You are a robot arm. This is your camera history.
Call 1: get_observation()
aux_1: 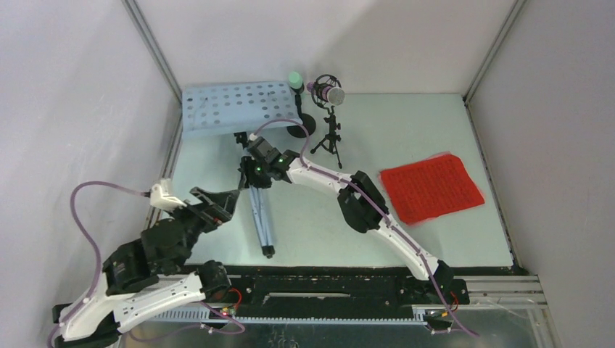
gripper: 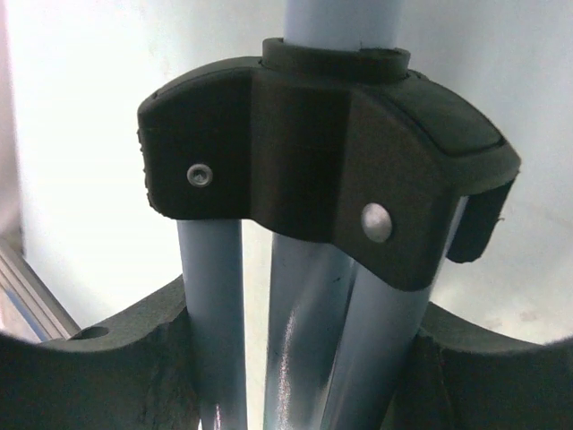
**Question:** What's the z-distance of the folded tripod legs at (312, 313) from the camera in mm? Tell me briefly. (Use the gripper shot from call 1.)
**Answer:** 79 millimeters from the camera.

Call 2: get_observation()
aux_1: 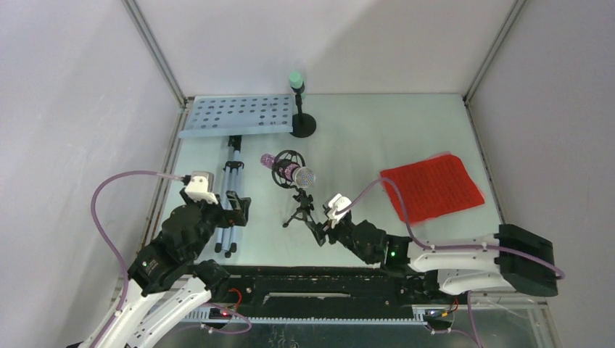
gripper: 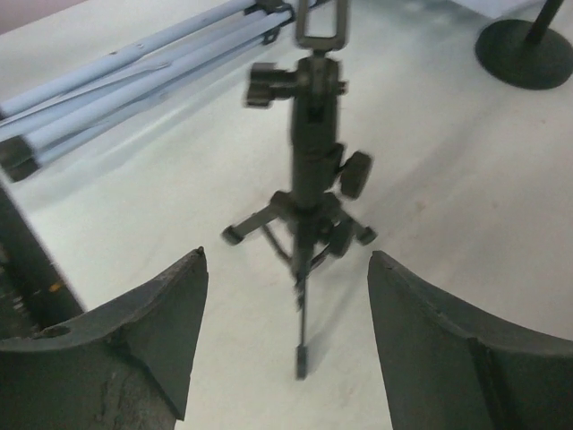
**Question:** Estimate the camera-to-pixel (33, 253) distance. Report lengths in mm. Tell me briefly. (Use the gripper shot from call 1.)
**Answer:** It's 374 millimeters away.

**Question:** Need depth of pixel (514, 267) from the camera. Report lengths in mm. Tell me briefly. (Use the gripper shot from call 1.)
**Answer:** Its depth is about 114 millimeters.

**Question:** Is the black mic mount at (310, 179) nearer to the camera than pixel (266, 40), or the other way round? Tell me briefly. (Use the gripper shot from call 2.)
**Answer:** That would be the black mic mount at (310, 179).

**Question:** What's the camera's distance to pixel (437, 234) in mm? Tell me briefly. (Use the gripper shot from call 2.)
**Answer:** Estimated at 332 millimeters.

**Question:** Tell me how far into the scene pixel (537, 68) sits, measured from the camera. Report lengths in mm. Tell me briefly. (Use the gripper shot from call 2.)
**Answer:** Depth: 428 millimeters.

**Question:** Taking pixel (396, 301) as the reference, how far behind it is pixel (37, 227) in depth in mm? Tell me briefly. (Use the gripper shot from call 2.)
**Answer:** Something like 225 millimeters.

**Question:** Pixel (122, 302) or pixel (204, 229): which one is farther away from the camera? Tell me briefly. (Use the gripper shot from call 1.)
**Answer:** Pixel (122, 302) is deeper.

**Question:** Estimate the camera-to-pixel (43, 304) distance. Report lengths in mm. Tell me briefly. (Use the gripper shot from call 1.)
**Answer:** The camera is 409 millimeters from pixel (43, 304).

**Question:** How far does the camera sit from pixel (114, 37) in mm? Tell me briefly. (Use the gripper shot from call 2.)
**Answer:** Close to 472 millimeters.

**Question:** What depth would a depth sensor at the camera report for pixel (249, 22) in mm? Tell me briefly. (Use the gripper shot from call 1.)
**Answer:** Estimated at 144 millimeters.

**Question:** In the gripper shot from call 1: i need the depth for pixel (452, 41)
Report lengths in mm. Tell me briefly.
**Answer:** 106 millimeters.

